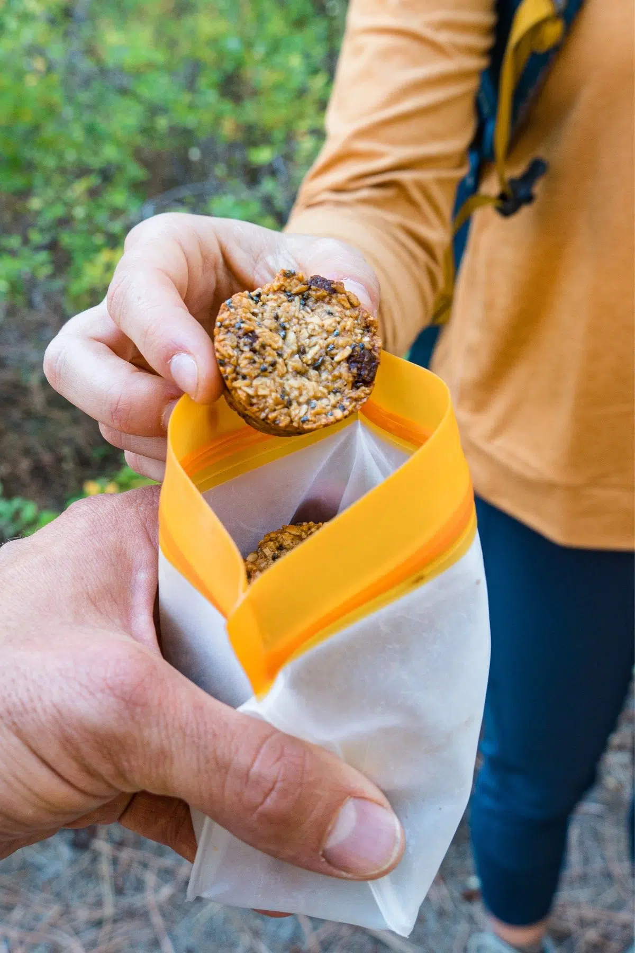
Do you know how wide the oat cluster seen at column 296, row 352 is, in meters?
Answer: It measures about 0.055 m.
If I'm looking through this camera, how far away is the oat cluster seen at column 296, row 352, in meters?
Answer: 0.367 m, roughly.
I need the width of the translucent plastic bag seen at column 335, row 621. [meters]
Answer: Something like 0.102 m.
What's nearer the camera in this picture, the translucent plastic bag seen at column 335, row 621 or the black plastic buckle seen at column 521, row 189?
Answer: The nearer one is the translucent plastic bag.
